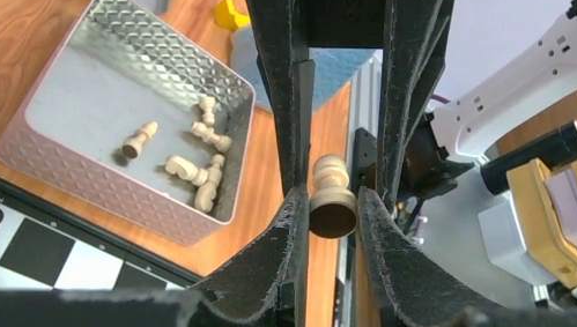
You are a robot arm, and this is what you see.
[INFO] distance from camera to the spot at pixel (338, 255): 57.5 cm
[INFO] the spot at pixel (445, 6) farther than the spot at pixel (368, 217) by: 5.7 cm
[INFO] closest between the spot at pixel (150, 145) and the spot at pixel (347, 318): the spot at pixel (150, 145)
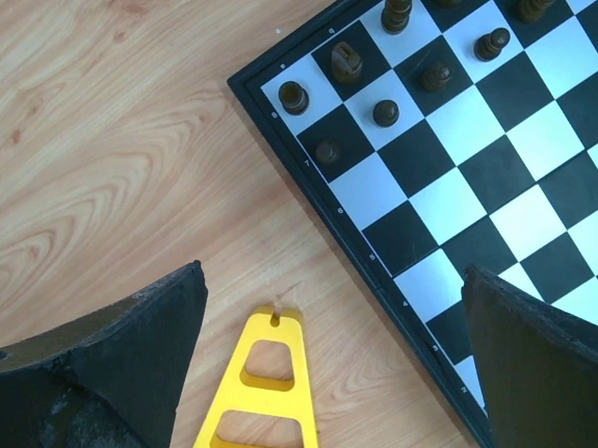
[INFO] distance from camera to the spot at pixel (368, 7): 26.1 cm
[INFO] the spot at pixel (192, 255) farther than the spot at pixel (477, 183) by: 4.4 cm
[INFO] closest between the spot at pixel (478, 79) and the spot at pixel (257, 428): the spot at pixel (478, 79)
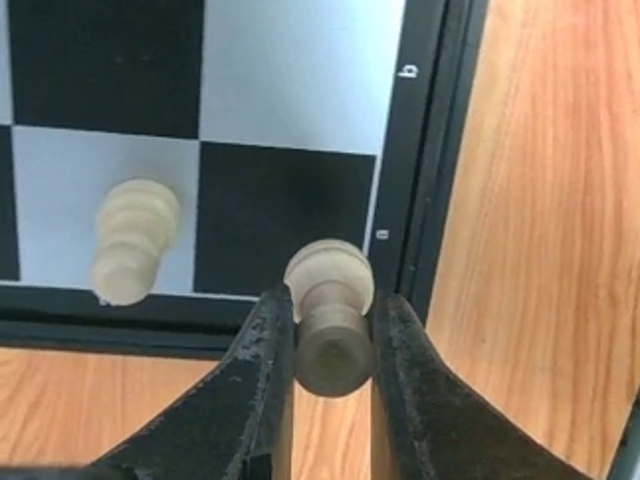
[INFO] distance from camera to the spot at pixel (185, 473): 7.6 cm
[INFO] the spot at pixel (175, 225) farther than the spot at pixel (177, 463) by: 9.1 cm
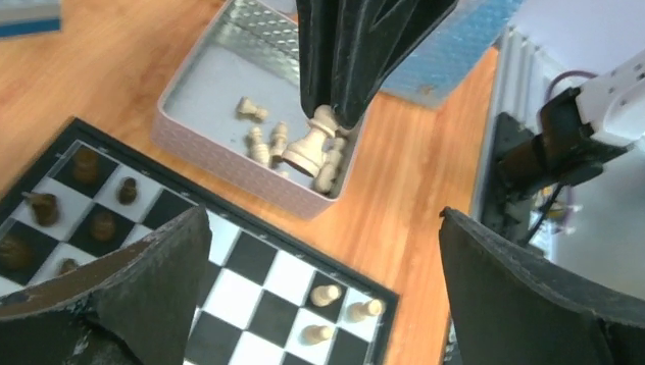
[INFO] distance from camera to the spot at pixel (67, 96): 36.7 cm
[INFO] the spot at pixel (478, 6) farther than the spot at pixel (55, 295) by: 33.9 cm
